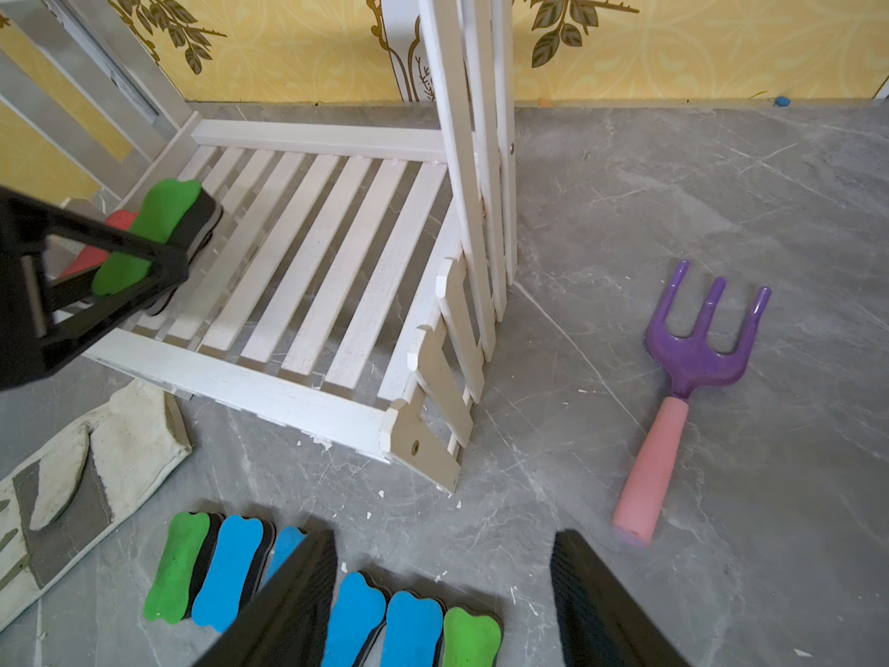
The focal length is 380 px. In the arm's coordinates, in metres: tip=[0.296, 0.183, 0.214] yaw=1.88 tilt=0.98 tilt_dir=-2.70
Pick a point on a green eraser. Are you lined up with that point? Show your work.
Green eraser: at (471, 633)
Going straight down, the gripper lands at: (492, 556)
Offset right in the picture ≈ -0.015 m
Offset up in the picture ≈ -0.040 m
Picture right, in the arm's axes = (cos(yaw), sin(yaw)) = (cos(1.88), sin(1.88)) = (-0.304, 0.953)
Picture up, in the arm's axes = (-sin(yaw), cos(yaw)) = (-0.953, -0.304)
Move = offset right × picture right + offset up × picture up = -0.015 × (-0.304, 0.953) + (-0.040) × (-0.953, -0.304) = (0.043, -0.002) m
Goal = tip + move = (0.296, 0.183) + (0.043, -0.002) = (0.339, 0.181) m
Length of the move = √(0.043² + (-0.002)²) = 0.043 m
Lined up (within 0.02 m)? 0.043 ≥ 0.02, so no
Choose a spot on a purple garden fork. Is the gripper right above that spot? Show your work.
Purple garden fork: at (697, 367)
Going straight down, the gripper lands at: (492, 556)
Offset right in the picture ≈ 0.169 m
Offset up in the picture ≈ 0.125 m
Picture right, in the arm's axes = (cos(yaw), sin(yaw)) = (cos(1.88), sin(1.88)) = (-0.304, 0.953)
Picture up, in the arm's axes = (-sin(yaw), cos(yaw)) = (-0.953, -0.304)
Move = offset right × picture right + offset up × picture up = 0.169 × (-0.304, 0.953) + 0.125 × (-0.953, -0.304) = (-0.171, 0.123) m
Goal = tip + move = (0.296, 0.183) + (-0.171, 0.123) = (0.125, 0.306) m
Length of the move = √((-0.171)² + 0.123²) = 0.211 m
Lined up (within 0.02 m)? 0.211 ≥ 0.02, so no
